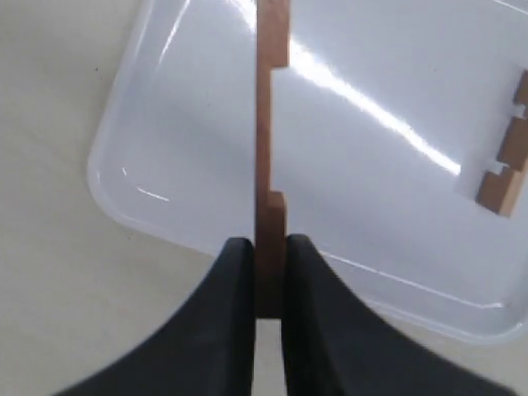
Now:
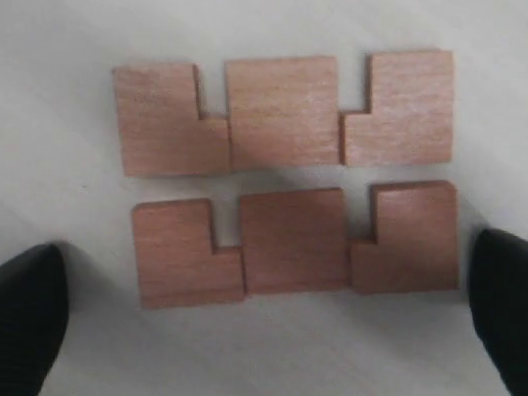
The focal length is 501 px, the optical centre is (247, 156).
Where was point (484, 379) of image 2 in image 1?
out of view
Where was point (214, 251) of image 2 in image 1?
out of view
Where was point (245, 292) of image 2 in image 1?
out of view
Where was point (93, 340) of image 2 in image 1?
out of view
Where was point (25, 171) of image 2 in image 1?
out of view
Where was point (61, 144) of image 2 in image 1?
out of view
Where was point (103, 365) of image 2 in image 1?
out of view
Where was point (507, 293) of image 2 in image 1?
on the gripper
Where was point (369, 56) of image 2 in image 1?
out of view
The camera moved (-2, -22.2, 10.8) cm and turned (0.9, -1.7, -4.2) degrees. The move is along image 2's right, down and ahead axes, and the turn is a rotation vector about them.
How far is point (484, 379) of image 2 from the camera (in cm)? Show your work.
Match in image 1: out of view, so can't triangulate
Depth by eye ~ 13.0 cm
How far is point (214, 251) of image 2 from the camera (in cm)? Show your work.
Match in image 1: out of view, so can't triangulate
Depth by eye ~ 12.0 cm
